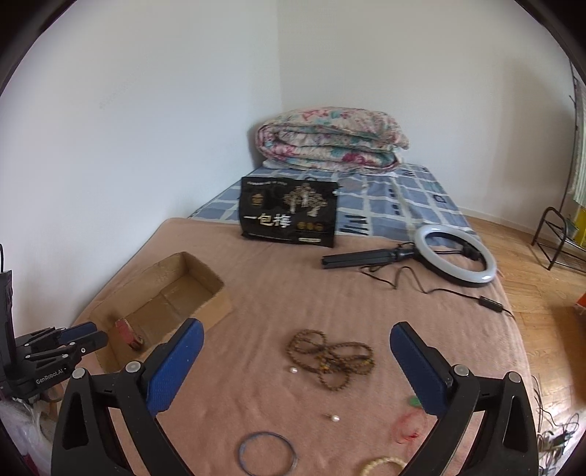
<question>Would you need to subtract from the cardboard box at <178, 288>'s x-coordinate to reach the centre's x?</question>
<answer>no</answer>
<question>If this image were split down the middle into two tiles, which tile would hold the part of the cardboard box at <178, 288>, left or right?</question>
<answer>left</answer>
